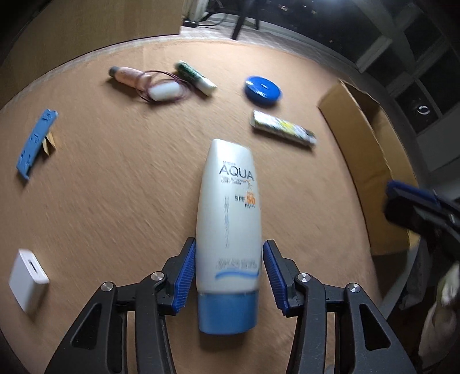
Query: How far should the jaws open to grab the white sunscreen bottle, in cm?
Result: 4.1
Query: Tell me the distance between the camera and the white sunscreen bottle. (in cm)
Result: 10.6
